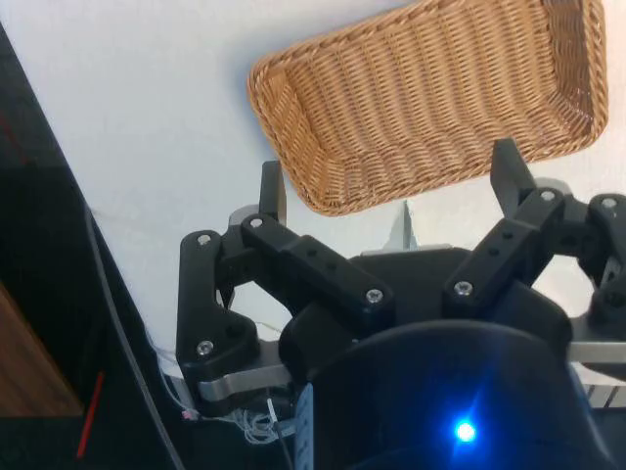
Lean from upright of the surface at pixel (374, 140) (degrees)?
90
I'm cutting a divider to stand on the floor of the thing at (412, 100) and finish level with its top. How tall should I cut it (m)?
0.051
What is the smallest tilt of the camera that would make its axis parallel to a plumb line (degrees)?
46
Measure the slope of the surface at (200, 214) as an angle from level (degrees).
0
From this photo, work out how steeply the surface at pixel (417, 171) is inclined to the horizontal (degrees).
61
